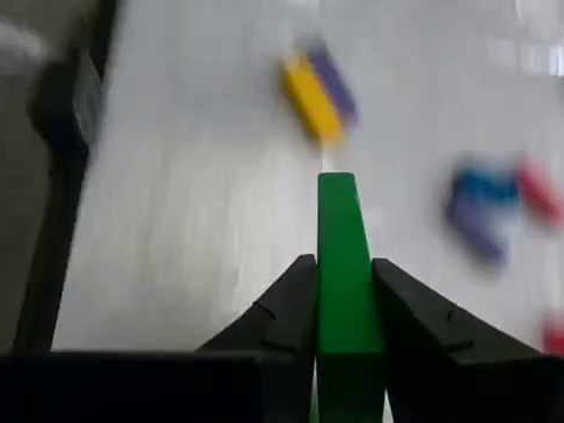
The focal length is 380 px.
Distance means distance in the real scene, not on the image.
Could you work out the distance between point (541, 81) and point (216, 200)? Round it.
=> 41 cm
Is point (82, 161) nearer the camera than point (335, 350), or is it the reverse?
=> point (335, 350)
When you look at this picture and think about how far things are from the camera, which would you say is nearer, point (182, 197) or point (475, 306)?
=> point (182, 197)
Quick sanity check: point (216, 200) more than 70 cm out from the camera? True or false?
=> false
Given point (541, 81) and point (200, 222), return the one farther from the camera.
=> point (541, 81)
